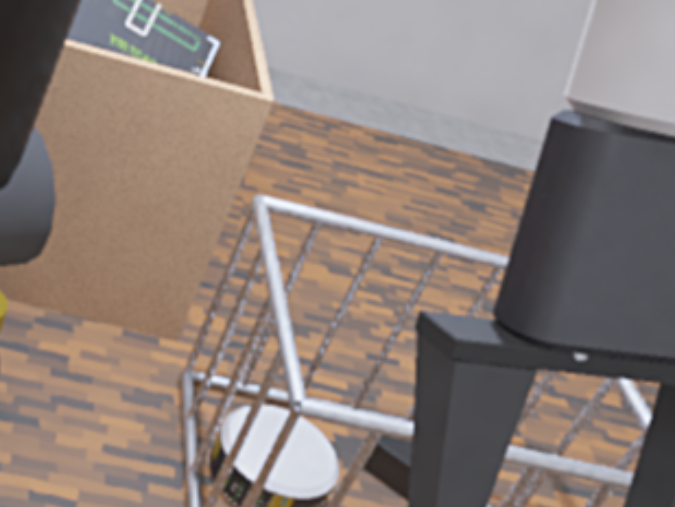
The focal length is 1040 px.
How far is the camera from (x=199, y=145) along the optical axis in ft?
2.425

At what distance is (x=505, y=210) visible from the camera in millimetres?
1291

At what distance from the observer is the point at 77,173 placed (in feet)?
2.416

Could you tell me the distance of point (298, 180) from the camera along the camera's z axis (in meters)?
1.157

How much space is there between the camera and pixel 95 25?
0.869 meters

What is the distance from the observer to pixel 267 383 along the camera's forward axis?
1.968 feet

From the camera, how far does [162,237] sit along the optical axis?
2.547 feet

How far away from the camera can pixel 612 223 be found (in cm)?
28.4

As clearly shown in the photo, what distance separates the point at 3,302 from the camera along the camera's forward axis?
75.2cm
